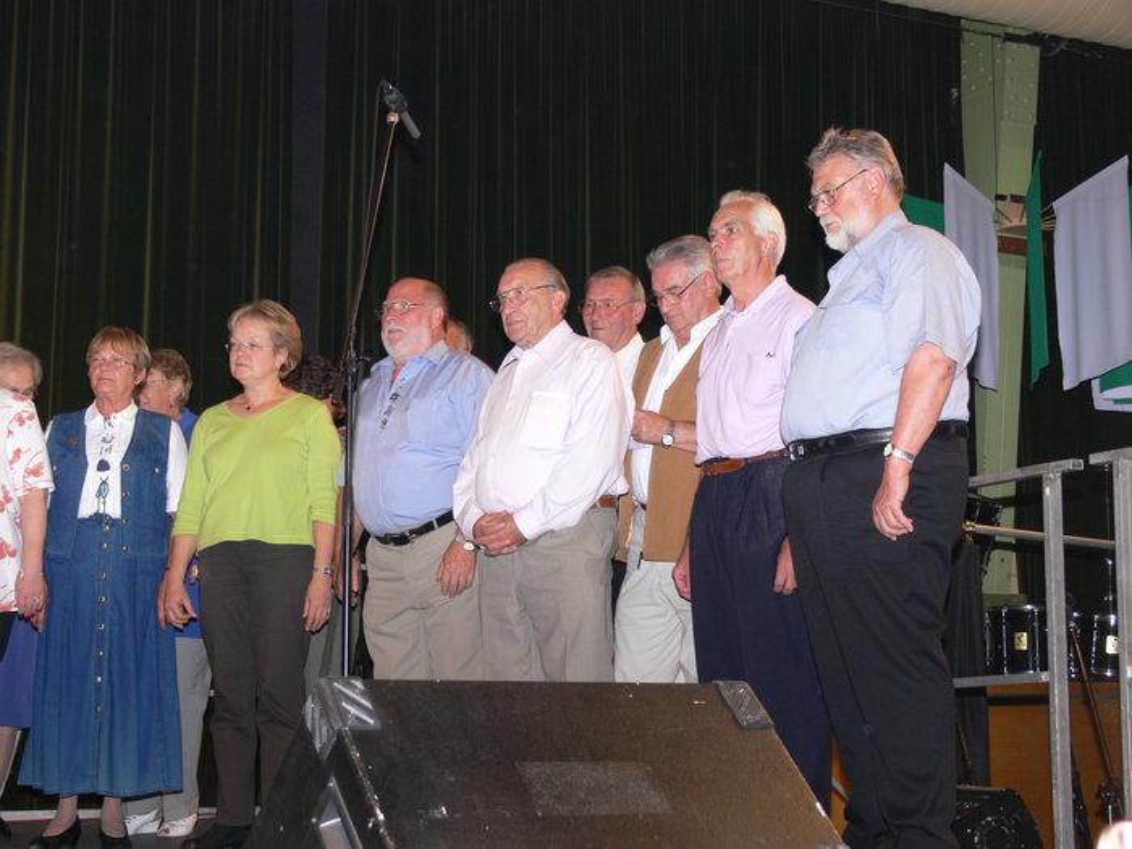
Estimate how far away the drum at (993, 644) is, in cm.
509.4
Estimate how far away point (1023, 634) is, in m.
5.047
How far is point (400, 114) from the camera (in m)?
3.650
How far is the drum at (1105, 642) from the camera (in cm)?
505.9
